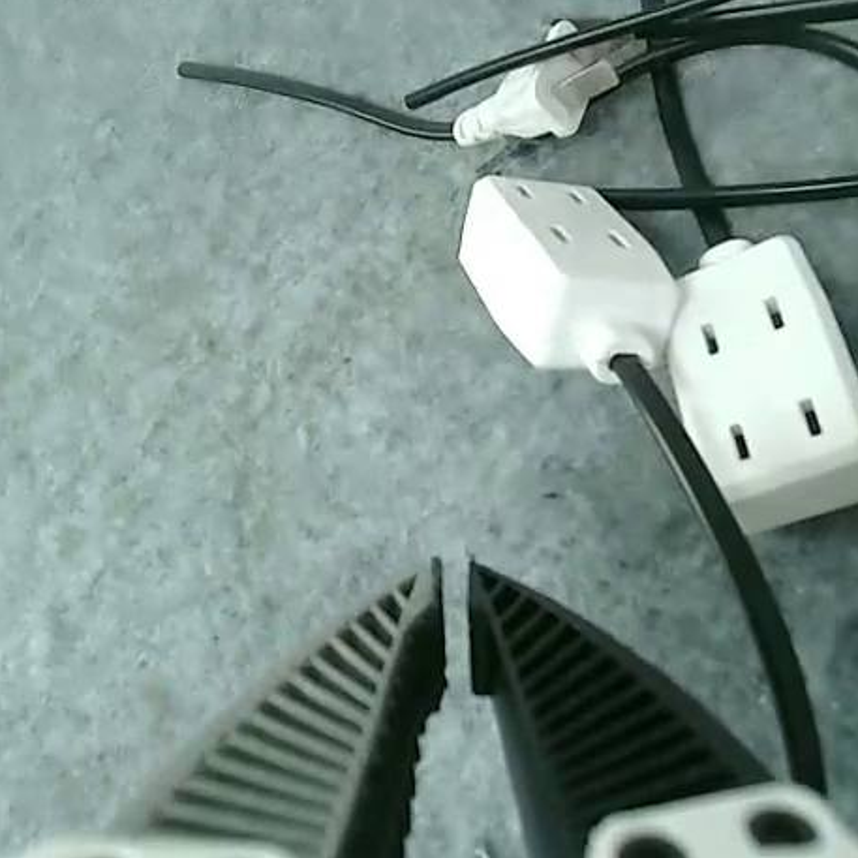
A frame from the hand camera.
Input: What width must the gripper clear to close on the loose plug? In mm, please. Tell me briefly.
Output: The loose plug is roughly 16 millimetres across.
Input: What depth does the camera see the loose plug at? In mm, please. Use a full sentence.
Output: The loose plug lies at roughly 193 millimetres from the camera.
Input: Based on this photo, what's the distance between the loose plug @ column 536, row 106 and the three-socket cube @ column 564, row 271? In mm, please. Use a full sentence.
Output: The vector from the loose plug to the three-socket cube has a length of 61 millimetres.
